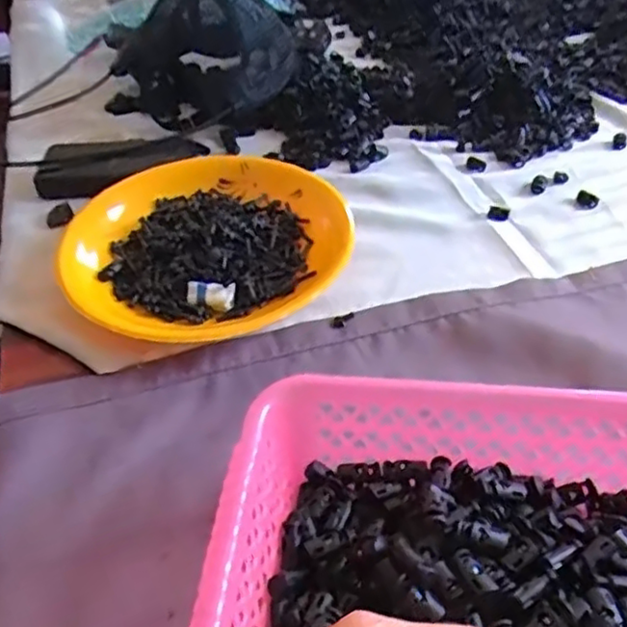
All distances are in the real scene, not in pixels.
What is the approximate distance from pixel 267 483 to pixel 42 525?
0.159m

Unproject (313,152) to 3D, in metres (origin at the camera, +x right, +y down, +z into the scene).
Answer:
(0.000, -0.168, 0.697)

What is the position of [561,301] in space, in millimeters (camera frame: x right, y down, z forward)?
(199, -9, 531)

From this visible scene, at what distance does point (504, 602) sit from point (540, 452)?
0.109 meters

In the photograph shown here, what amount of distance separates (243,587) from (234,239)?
13.05 inches

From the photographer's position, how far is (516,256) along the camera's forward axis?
1.924 ft

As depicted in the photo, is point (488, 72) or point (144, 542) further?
point (488, 72)

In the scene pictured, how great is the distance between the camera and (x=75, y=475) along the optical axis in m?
0.445

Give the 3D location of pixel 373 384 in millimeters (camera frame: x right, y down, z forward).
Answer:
(35, 42, 386)

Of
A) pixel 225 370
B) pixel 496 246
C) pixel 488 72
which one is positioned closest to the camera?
pixel 225 370

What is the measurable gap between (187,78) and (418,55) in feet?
0.978

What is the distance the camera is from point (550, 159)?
691 millimetres

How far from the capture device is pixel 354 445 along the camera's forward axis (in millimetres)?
413

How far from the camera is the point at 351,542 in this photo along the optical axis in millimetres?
373

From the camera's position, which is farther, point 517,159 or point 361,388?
point 517,159

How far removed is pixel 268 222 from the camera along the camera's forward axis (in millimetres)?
611

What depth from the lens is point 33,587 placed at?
39.2 cm

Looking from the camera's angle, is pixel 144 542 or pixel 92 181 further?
pixel 92 181

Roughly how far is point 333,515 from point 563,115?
1.803 ft

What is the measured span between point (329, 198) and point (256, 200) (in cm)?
9.8

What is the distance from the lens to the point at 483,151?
708 mm

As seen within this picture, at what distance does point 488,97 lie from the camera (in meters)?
0.732

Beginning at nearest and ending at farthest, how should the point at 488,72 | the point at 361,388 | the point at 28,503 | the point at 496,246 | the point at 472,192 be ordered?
the point at 361,388 → the point at 28,503 → the point at 496,246 → the point at 472,192 → the point at 488,72
